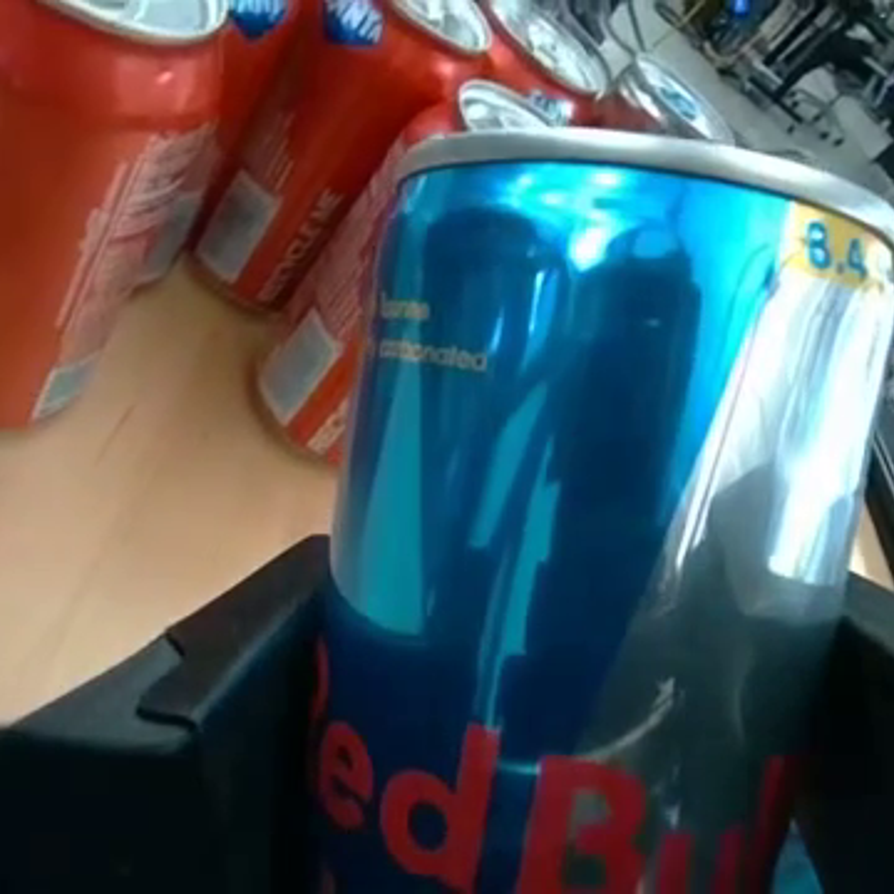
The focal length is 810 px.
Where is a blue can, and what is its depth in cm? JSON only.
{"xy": [614, 448], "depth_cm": 6.7}
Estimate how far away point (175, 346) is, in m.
0.272
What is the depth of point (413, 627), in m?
0.070
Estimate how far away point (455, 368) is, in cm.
7.0
